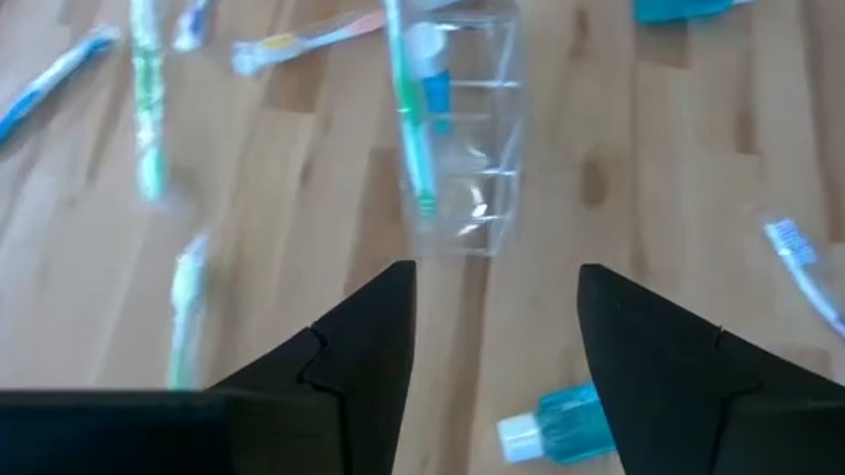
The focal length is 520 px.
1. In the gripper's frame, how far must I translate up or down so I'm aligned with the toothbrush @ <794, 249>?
Go 8.2 centimetres down.
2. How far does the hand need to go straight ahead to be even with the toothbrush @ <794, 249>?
Around 19.8 centimetres to go.
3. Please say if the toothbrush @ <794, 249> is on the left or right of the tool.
Right.
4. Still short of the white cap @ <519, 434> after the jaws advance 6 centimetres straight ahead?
Yes.
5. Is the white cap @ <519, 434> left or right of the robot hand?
Hmm, right.
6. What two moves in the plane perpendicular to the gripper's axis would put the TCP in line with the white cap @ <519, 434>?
Move the gripper 2.8 centimetres right and 16.1 centimetres down.
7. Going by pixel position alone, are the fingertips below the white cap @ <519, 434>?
No.
